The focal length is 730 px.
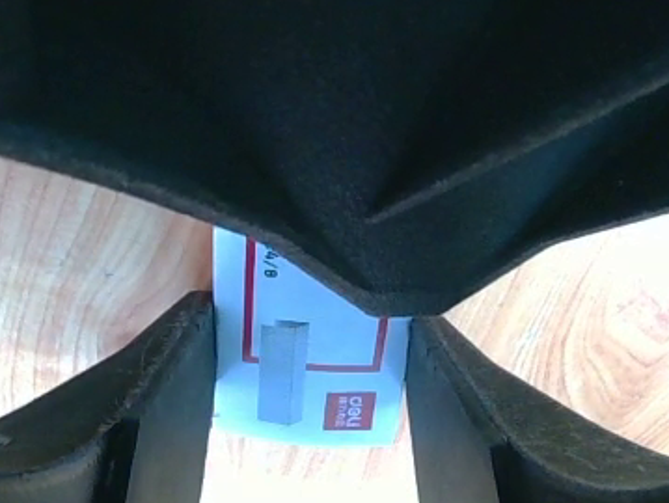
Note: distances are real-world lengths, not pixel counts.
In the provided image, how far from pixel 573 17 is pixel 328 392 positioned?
0.357 feet

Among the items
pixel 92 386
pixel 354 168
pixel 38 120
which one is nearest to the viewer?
pixel 38 120

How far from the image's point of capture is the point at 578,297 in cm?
15.3

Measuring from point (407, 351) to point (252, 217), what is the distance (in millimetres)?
81

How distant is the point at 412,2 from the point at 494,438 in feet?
0.161

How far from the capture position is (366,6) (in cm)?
4.8

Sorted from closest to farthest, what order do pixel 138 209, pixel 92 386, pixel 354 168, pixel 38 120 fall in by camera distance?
pixel 38 120
pixel 354 168
pixel 92 386
pixel 138 209

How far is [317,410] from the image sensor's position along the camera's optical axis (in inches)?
5.79

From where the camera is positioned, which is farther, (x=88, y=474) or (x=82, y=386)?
(x=82, y=386)

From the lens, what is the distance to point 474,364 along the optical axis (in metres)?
0.106

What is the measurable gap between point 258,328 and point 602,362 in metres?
0.079

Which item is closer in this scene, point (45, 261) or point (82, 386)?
point (82, 386)

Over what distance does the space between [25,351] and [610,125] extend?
13.3 cm

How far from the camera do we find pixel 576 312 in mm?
155

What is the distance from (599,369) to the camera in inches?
6.48

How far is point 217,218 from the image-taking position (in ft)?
0.198

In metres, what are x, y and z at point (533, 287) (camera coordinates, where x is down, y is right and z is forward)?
(0.007, 0.041, 0.152)

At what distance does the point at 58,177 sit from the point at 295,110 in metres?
0.091

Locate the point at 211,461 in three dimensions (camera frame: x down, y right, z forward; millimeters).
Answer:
(50, -29, 175)

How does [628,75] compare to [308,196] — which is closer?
[628,75]

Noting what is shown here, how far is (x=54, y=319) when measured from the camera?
0.151 metres

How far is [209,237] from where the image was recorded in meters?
0.142

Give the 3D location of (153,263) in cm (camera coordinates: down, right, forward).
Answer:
(0.2, -3.6, 14.5)
